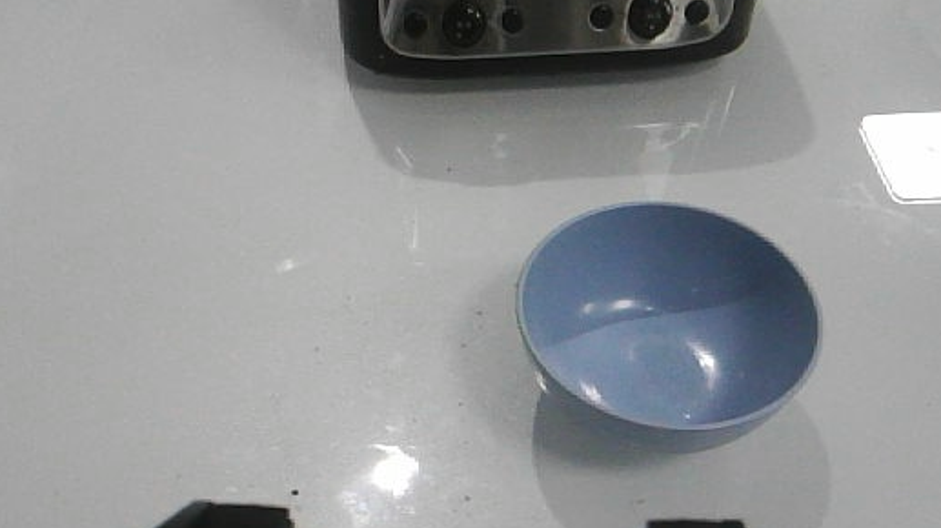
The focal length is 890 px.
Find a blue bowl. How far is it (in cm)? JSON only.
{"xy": [661, 312], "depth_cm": 45.8}
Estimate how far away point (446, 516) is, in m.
0.395
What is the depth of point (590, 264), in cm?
44.7
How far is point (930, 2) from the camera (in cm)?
64.6
